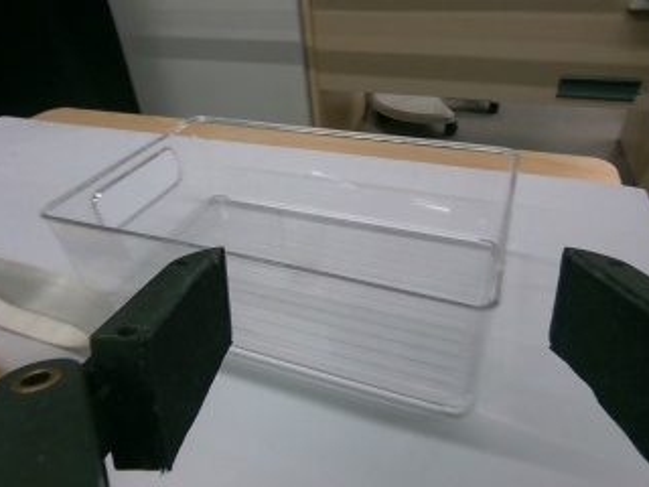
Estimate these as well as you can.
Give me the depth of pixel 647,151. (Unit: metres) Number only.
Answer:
1.30
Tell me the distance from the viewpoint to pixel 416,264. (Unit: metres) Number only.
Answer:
0.31
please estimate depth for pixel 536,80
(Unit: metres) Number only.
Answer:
1.20
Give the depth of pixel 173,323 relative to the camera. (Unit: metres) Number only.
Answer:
0.07
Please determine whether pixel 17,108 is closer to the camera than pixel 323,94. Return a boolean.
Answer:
true
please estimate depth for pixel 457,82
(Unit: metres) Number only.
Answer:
1.29
